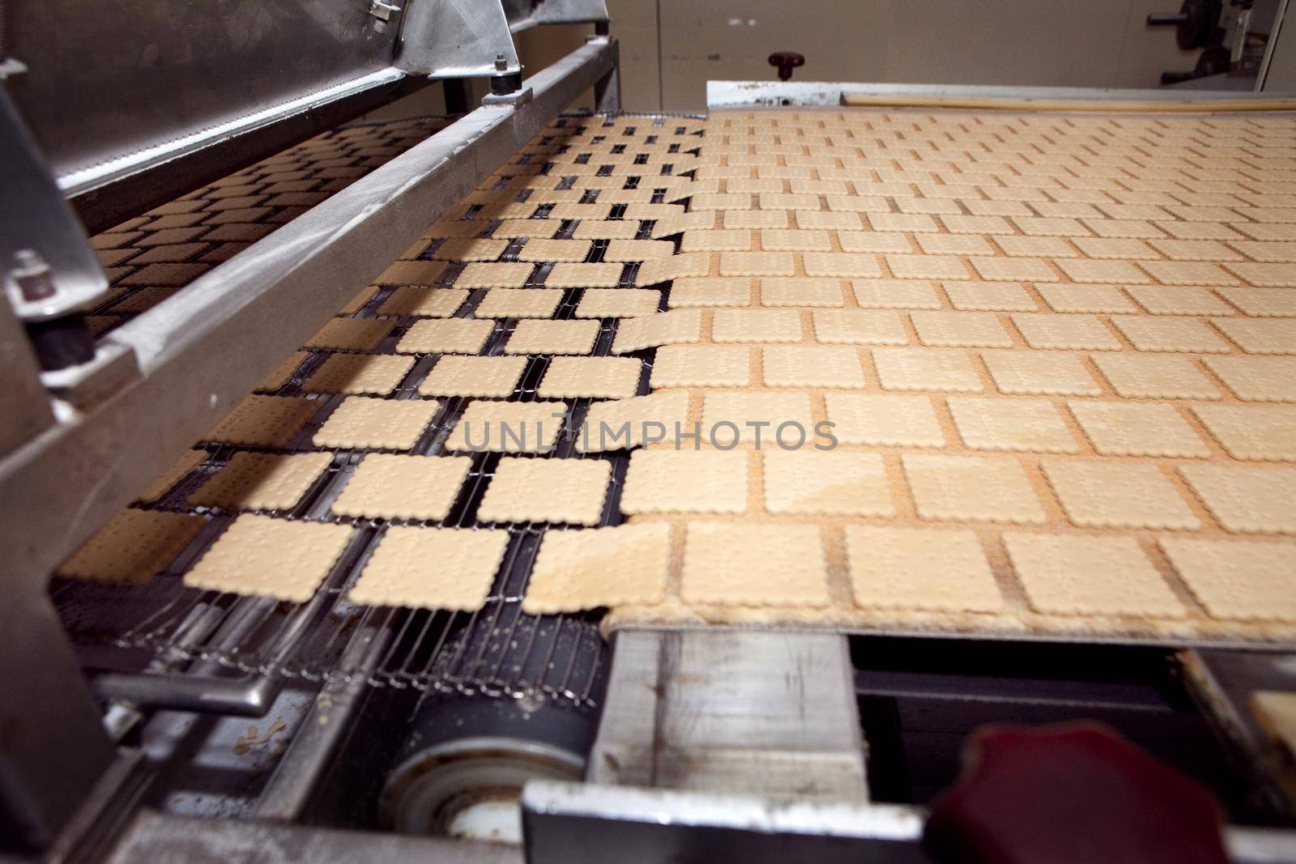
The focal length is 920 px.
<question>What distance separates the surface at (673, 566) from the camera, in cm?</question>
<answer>Approximately 38.9 cm.</answer>
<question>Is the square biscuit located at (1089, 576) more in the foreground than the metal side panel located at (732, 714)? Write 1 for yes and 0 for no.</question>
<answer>0</answer>
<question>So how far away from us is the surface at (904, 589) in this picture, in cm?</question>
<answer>About 36.8 cm.</answer>
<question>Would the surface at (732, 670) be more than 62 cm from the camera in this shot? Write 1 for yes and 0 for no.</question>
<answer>0</answer>
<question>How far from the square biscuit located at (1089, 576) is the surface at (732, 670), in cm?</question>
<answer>I'd say 15.5 cm.</answer>
